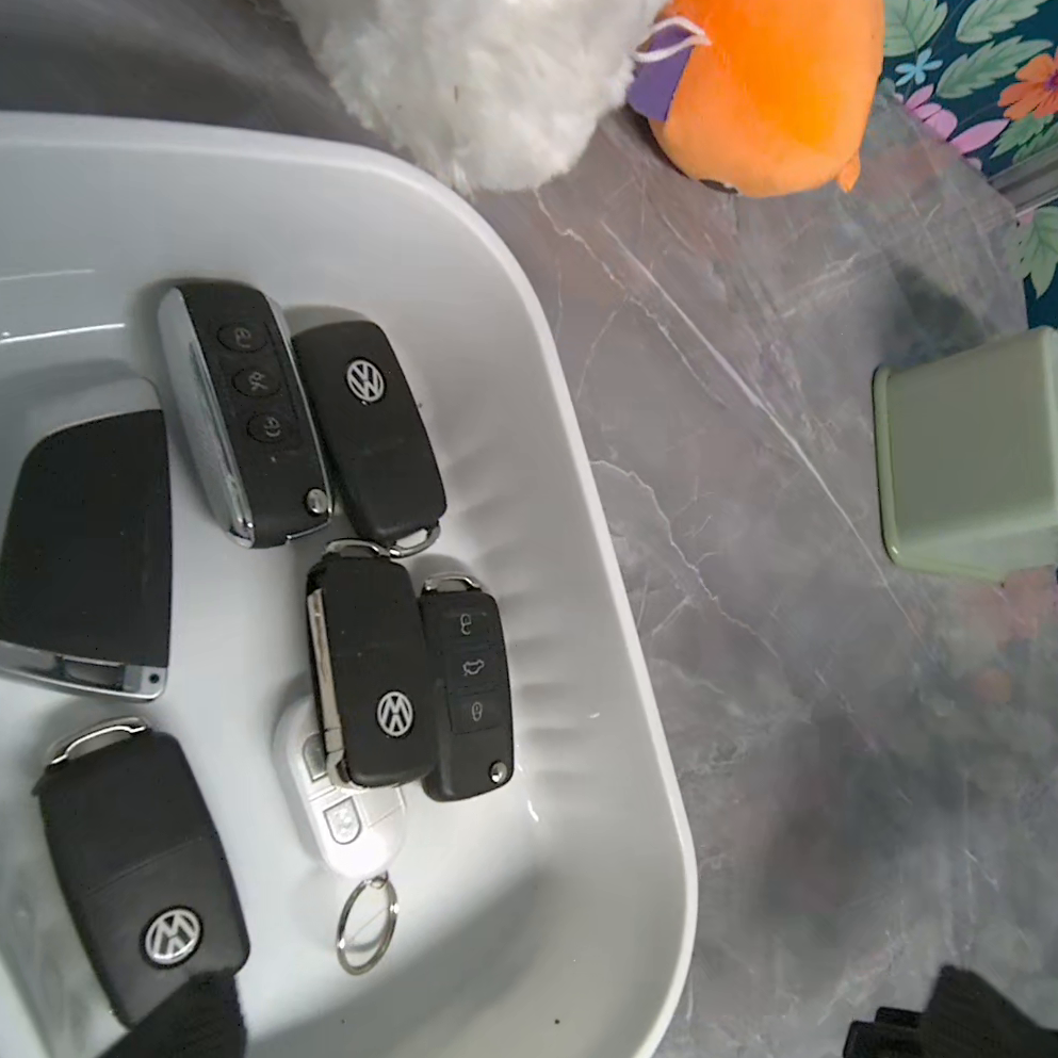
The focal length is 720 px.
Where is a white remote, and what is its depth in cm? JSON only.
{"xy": [351, 817], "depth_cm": 21.1}
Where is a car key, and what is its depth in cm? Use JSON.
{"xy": [365, 408], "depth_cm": 22.0}
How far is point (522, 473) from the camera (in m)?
0.228
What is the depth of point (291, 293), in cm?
21.6
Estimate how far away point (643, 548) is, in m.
0.321
